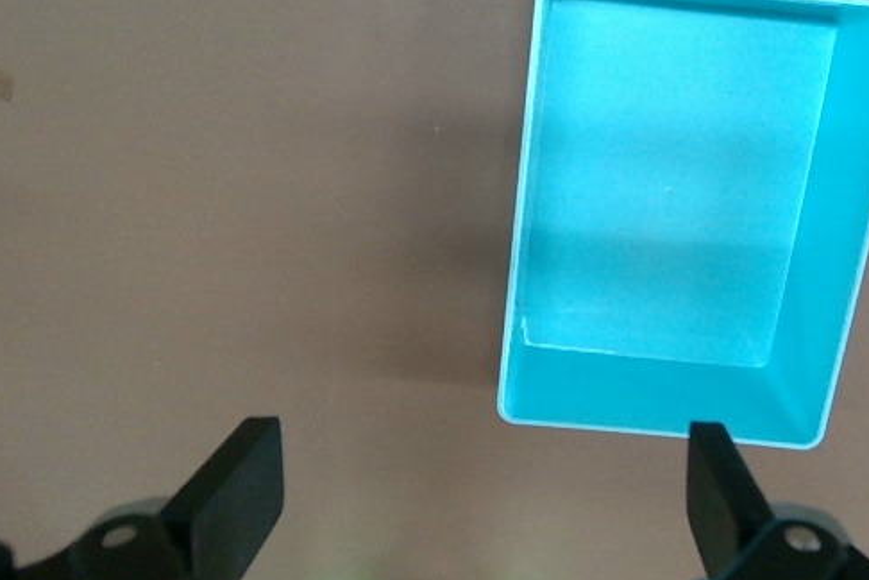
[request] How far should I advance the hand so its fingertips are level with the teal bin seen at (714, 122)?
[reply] 391 mm
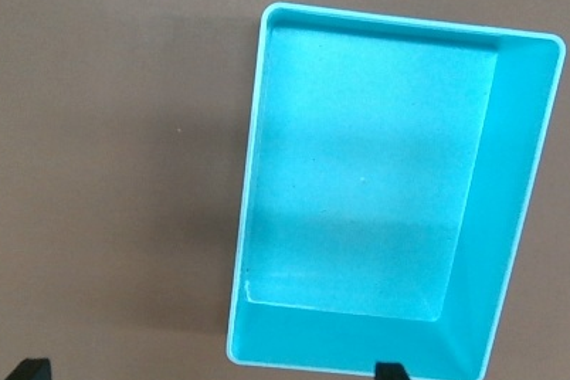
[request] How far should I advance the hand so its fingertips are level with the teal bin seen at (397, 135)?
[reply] 392 mm
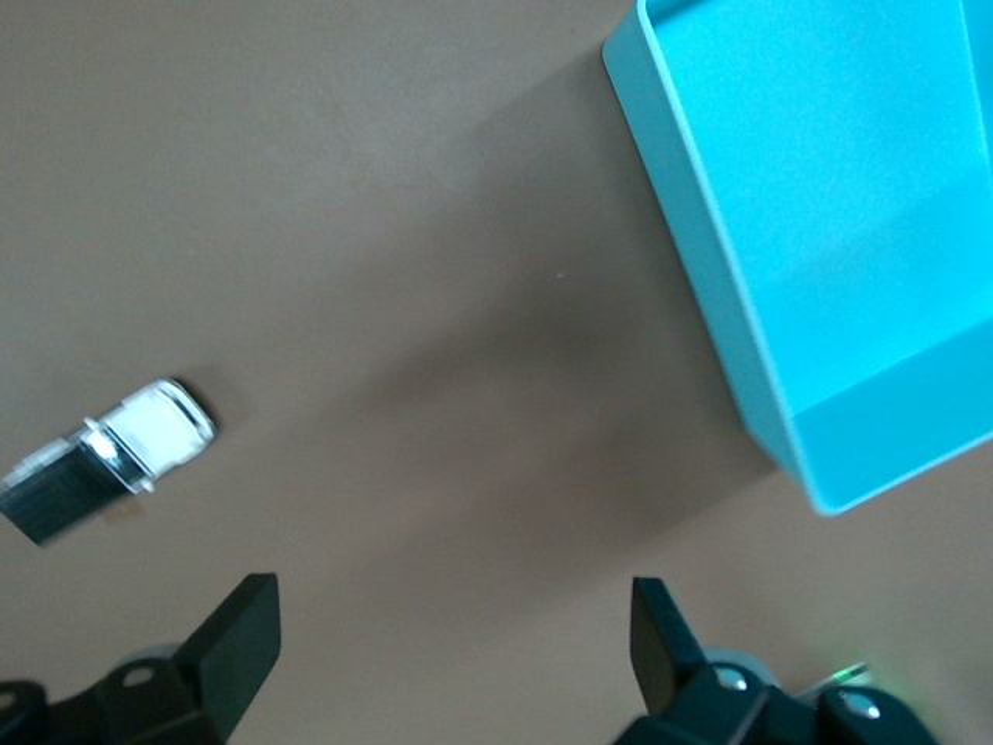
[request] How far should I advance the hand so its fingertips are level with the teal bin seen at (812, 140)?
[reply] 254 mm
